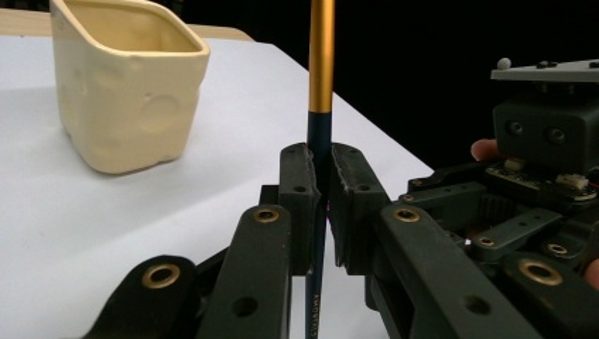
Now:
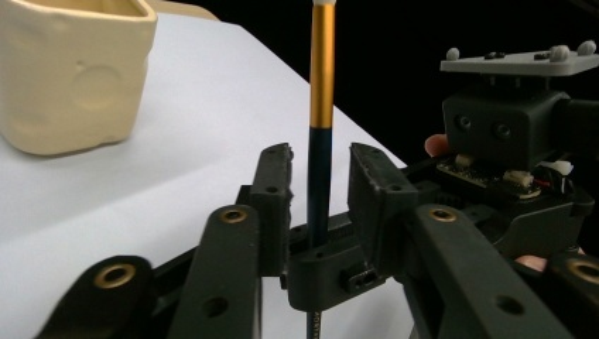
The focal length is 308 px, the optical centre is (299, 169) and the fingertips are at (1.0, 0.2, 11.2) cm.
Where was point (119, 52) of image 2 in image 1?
[178, 84]
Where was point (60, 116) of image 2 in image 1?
[128, 140]
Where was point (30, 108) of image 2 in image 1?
[107, 134]
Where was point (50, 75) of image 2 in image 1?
[124, 106]
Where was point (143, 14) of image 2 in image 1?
[198, 49]
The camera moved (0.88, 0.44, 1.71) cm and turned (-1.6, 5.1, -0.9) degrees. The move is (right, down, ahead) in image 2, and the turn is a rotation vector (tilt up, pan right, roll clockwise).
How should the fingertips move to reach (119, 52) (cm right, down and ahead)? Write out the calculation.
In image 1: (178, 84)
Lens distortion: small, but there's too little parallax to triangulate reliably
Depth: about 18.9 cm
Right of the camera: about -11.2 cm
Down from the camera: about -7.3 cm
Offset = (right, down, depth) - fingertips = (-11.2, -7.3, 18.9) - (1.0, 0.2, 11.2) = (-12.2, -7.5, 7.7) cm
Between the fingers? no
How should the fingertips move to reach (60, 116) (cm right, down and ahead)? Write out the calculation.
In image 1: (128, 140)
Lens distortion: small, but there's too little parallax to triangulate reliably
Depth: about 19.2 cm
Right of the camera: about -15.1 cm
Down from the camera: about -3.4 cm
Offset = (right, down, depth) - fingertips = (-15.1, -3.4, 19.2) - (1.0, 0.2, 11.2) = (-16.1, -3.6, 8.0) cm
Between the fingers? no
